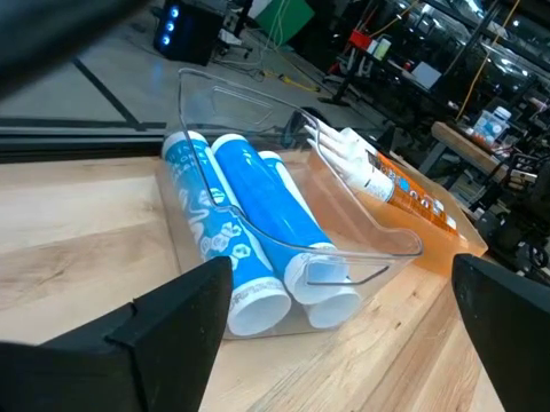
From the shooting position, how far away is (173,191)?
0.347 metres

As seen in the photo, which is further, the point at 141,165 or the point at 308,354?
the point at 141,165

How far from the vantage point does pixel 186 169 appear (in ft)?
1.127

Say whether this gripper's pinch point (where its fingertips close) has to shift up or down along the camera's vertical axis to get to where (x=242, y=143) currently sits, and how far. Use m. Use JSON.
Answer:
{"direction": "up", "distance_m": 0.085}

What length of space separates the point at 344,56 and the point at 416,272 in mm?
3610

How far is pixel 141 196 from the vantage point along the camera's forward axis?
0.367m

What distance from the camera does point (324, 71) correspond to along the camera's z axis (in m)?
3.992

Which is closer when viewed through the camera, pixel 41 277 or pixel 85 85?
pixel 41 277

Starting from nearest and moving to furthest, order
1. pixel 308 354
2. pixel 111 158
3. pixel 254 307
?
pixel 254 307 < pixel 308 354 < pixel 111 158

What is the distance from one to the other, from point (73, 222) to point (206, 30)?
126.01 inches

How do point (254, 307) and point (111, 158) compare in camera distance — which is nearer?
point (254, 307)

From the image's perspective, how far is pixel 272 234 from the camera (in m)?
0.290

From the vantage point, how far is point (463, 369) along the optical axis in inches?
13.94

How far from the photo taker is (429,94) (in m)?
3.062

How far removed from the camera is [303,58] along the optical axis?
417.7 centimetres

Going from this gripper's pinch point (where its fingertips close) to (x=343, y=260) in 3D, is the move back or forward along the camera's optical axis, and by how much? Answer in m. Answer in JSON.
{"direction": "forward", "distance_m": 0.168}

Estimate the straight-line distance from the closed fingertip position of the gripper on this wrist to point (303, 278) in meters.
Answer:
0.160

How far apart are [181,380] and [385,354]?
0.294 meters

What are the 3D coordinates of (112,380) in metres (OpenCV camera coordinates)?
(-0.024, 0.026, 0.056)

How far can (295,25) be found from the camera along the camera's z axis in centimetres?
396.0

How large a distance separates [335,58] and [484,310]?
4161 mm

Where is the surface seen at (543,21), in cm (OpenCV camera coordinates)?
(220.8, -152.8, 283.2)

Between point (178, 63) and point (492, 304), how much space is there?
3.371 metres

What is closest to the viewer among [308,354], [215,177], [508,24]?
[308,354]

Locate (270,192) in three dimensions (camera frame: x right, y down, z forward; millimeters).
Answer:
(-3, -11, 325)

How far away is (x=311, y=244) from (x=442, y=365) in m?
0.198

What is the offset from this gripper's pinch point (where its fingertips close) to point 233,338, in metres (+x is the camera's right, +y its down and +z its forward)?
(-0.051, 0.077, 0.169)
